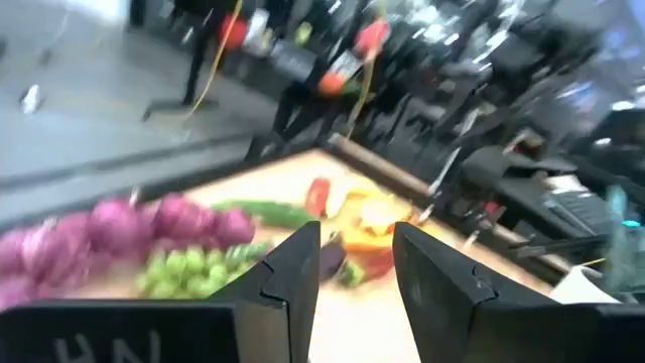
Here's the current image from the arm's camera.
Prompt: Is the purple grapes at (151,224) found on the right side of the jaws from the camera's view? Answer in JSON.
Response: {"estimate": false}

Prompt: How much reach is still needed along the approach axis to get level with the purple grapes at (151,224)? Measure in millimeters. Answer in JSON.
Response: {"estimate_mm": 213}

